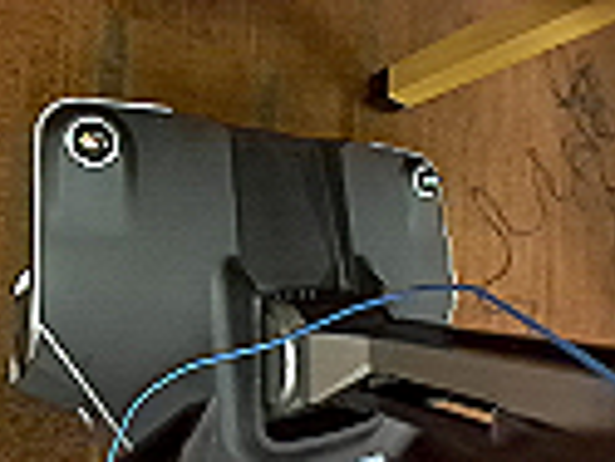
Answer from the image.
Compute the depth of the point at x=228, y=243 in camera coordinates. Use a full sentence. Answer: From the lens, the point at x=228, y=243 is about 21.8 inches away.
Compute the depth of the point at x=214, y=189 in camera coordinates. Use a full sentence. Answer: From the lens, the point at x=214, y=189 is about 21.8 inches away.
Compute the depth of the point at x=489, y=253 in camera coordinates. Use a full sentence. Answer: From the lens, the point at x=489, y=253 is about 54.2 inches away.
